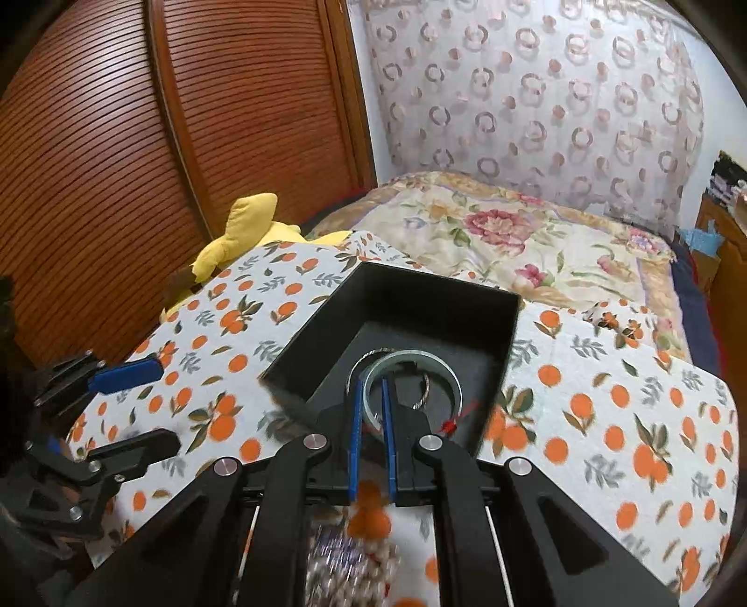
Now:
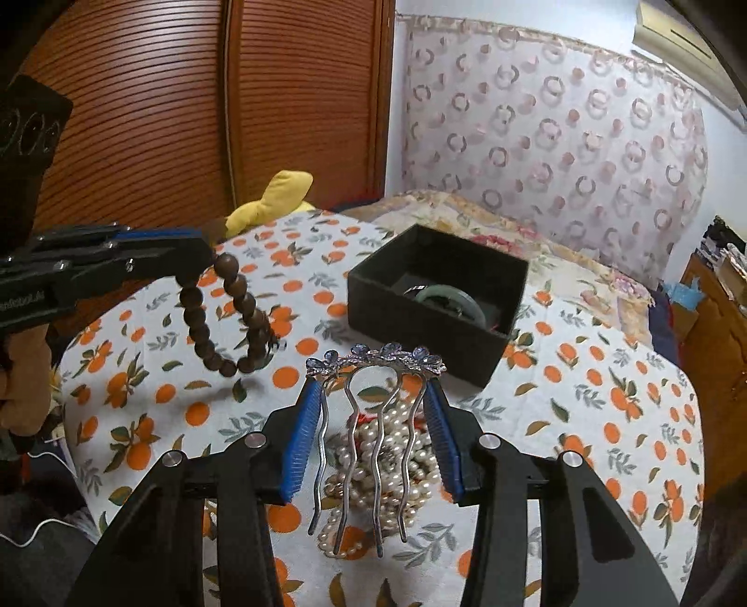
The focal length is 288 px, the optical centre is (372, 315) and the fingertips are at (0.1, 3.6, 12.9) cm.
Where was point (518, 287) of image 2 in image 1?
[509, 328]
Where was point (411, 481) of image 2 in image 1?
out of view
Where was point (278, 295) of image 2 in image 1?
[224, 379]
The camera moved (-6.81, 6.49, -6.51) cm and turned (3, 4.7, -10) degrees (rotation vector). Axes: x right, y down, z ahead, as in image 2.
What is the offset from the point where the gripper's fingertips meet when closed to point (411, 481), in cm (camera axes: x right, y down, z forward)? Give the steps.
In image 1: out of view, so can't triangulate
Depth: about 14.5 cm
Right of the camera: about 2.3 cm
Down from the camera: about 9.6 cm
Offset = (right, down, depth) - fingertips = (2.3, 9.6, 14.5) - (0.1, 3.6, 12.9) = (2.2, 6.0, 1.6) cm
Between the fingers? no
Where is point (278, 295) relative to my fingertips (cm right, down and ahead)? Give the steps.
In image 1: (224, 379)
Lens distortion: too large to triangulate
Depth: about 28.6 cm
Right of the camera: about -9.6 cm
Down from the camera: about -2.0 cm
Offset = (right, down, depth) - fingertips = (-9.6, -2.0, 28.6) - (0.1, 3.6, 12.9) = (-9.7, -5.6, 15.7) cm
Between the fingers? no
